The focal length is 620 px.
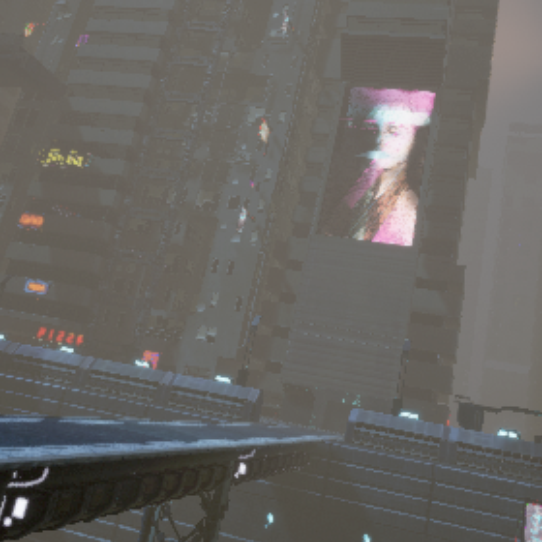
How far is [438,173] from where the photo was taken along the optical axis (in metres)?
53.7

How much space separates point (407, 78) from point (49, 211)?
3493 centimetres

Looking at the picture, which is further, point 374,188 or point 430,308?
point 374,188

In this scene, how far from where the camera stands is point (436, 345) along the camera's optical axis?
50457 mm

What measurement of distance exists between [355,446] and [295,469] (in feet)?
13.4

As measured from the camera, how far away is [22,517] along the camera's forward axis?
13.4 meters

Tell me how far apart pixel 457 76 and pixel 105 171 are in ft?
111

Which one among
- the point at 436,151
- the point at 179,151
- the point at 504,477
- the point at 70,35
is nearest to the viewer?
the point at 504,477

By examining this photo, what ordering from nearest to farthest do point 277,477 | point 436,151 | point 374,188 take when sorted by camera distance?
point 277,477 → point 436,151 → point 374,188

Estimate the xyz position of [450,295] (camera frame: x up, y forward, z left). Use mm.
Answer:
(-1866, 51054, -15140)

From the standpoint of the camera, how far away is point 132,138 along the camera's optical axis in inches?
2293

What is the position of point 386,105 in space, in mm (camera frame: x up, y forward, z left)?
(19819, 70912, -13815)

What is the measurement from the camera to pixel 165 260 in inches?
2338

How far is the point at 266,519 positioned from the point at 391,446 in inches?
329

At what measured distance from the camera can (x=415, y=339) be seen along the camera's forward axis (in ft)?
168

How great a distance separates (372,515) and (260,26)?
49.8 m

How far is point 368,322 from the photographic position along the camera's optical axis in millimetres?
49454

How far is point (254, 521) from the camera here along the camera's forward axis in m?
37.8

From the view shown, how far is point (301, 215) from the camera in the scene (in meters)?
56.5

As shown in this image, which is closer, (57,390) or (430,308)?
(57,390)

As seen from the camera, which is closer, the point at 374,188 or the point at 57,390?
the point at 57,390

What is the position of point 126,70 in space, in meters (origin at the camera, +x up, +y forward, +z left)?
(19.91, 60.84, 13.94)

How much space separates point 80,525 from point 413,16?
150 feet
